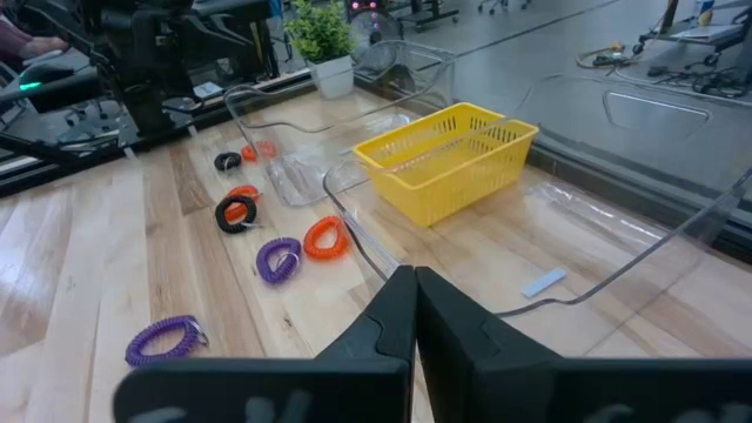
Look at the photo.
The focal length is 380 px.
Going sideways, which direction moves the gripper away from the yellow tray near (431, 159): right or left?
left
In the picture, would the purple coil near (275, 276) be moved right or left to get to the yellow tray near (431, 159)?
right
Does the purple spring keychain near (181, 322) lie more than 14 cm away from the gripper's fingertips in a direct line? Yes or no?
Yes
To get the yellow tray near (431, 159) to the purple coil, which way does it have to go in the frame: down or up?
down
